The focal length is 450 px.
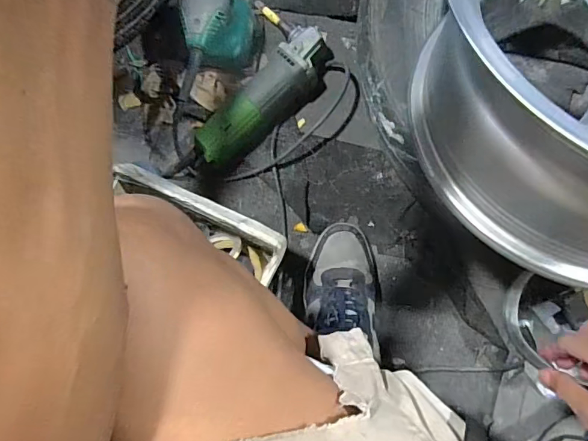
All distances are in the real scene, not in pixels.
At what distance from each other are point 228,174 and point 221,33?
20.1 cm

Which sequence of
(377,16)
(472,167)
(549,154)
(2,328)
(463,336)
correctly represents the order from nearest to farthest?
(2,328) < (549,154) < (472,167) < (377,16) < (463,336)

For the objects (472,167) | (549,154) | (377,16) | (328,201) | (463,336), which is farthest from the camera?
(328,201)

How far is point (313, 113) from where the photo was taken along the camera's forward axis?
710 mm

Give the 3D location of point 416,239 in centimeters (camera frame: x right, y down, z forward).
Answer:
(18.3, 2.8, 65.1)

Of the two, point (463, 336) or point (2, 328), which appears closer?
point (2, 328)

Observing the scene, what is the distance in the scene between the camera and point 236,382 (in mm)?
279

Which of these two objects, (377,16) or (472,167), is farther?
(377,16)

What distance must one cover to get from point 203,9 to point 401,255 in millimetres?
437

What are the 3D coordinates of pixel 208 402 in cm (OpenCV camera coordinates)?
(-4.9, 10.7, 26.8)

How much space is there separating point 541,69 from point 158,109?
59.7 cm

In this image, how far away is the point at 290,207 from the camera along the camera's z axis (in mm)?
694

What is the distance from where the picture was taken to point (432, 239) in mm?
643

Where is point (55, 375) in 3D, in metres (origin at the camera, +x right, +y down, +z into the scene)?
(-0.101, 0.067, 0.202)

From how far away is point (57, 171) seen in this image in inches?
7.36

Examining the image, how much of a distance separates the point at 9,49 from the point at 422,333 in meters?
0.603

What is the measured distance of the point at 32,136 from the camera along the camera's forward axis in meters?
0.178

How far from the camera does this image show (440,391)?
0.623 metres

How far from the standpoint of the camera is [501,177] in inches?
15.28

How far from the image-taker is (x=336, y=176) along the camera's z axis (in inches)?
27.21

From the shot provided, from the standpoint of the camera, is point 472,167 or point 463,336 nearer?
point 472,167

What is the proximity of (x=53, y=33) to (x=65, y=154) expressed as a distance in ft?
0.147

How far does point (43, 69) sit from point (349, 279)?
49.7 centimetres
